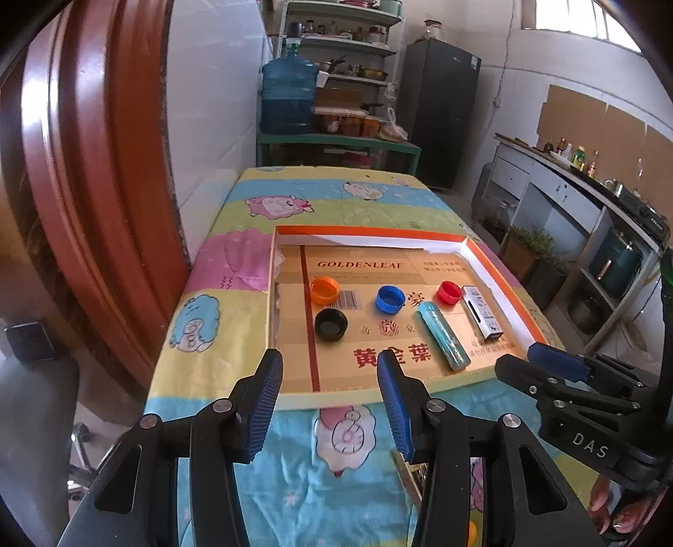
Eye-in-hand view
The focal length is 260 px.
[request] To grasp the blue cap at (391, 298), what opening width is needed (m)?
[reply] 0.031 metres
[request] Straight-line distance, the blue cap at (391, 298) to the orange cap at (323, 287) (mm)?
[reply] 75 millimetres
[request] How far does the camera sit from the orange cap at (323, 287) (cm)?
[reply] 27.5 centimetres
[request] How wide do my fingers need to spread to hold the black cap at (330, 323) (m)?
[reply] 0.031 metres
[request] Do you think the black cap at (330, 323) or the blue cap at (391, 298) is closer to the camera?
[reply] The black cap
